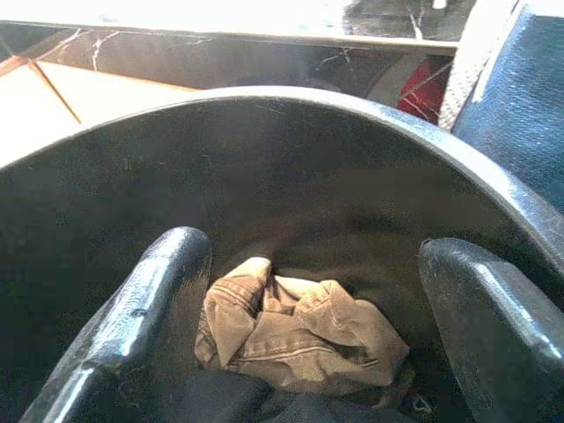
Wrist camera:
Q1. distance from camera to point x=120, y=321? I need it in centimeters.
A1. 6 cm.

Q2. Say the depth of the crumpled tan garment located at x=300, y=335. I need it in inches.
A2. 9 in, roughly.

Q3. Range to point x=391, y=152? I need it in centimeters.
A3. About 14 cm.

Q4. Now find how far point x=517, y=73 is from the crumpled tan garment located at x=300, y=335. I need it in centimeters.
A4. About 21 cm apart.

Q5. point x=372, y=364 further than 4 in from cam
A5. yes

